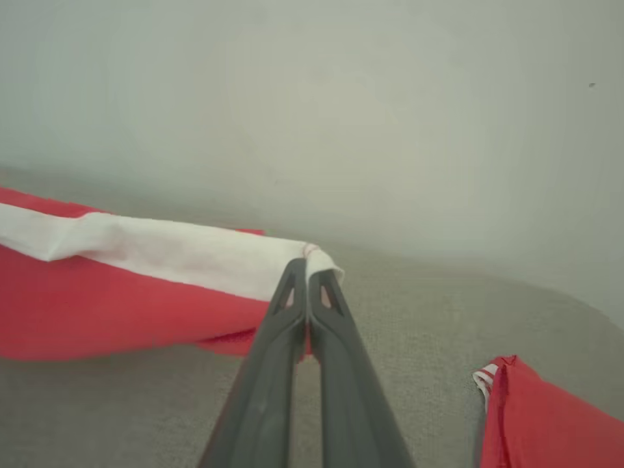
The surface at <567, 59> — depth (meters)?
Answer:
I'd estimate 0.373 m.
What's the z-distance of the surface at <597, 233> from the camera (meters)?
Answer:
Estimated at 0.466 m.
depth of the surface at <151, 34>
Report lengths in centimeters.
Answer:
Estimated at 47.6 cm.
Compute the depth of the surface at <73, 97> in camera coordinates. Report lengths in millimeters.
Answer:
The depth is 559 mm.
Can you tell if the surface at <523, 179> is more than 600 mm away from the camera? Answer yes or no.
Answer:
No.
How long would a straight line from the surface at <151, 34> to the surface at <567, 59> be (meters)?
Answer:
That's roughly 0.548 m.
